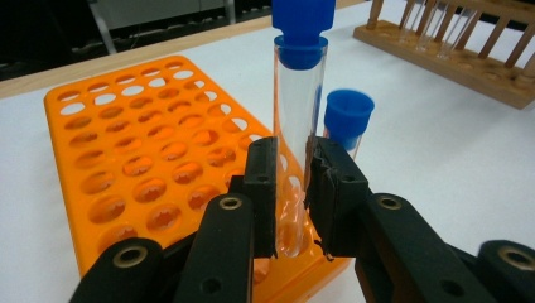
Scanning the photo from its right edge to its left, does the centre come before or after the wooden rack at pixel (500, 80)? after
To push the wooden rack at pixel (500, 80) off the farther of the photo's left and right edges, which side of it do I poke, left or right? right
When adding a border on one side to centre the blue cap at pixel (350, 104), which side is left without a border, left or right? left
